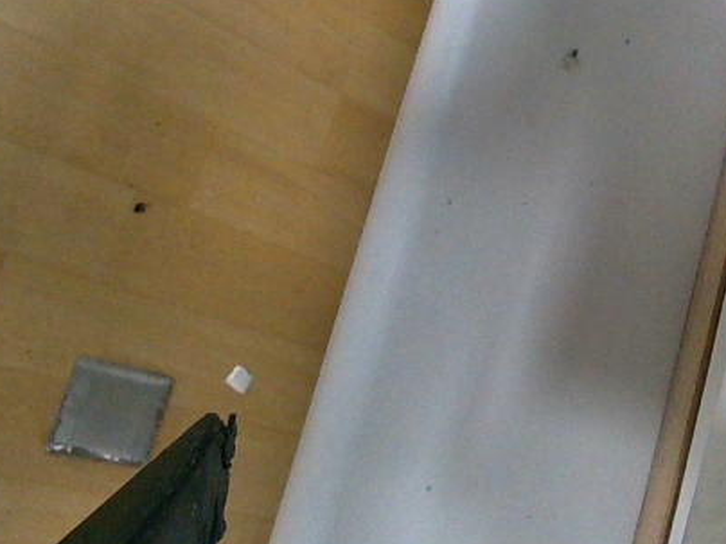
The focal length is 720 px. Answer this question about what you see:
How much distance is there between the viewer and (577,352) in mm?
297

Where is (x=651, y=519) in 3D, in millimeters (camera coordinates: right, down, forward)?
(130, 112, 312)

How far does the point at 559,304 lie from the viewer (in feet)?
0.957

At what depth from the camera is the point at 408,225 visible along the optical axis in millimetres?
263

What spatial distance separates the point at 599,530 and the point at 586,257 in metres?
0.120

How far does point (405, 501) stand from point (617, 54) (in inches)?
8.19

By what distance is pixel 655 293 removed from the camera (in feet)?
1.042

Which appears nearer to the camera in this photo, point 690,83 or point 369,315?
point 369,315

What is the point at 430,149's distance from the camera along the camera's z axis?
266 millimetres

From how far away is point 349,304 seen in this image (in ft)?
0.850

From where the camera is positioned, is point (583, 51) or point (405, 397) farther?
point (583, 51)

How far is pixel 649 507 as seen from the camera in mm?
315

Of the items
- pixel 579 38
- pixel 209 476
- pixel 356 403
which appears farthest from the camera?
pixel 579 38

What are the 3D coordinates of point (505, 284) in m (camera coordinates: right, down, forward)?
(0.056, 0.005, 0.279)

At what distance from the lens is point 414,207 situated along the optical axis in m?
0.263

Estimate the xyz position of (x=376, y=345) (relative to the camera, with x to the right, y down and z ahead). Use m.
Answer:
(0.005, 0.026, 0.258)

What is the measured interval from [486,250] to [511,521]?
109mm

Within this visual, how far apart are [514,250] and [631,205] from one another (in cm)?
6.9

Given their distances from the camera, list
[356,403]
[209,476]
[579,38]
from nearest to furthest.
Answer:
1. [209,476]
2. [356,403]
3. [579,38]

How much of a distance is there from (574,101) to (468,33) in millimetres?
56

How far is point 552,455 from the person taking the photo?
0.292 metres

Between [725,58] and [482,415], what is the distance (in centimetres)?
21.8

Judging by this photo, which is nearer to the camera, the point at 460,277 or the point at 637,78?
the point at 460,277
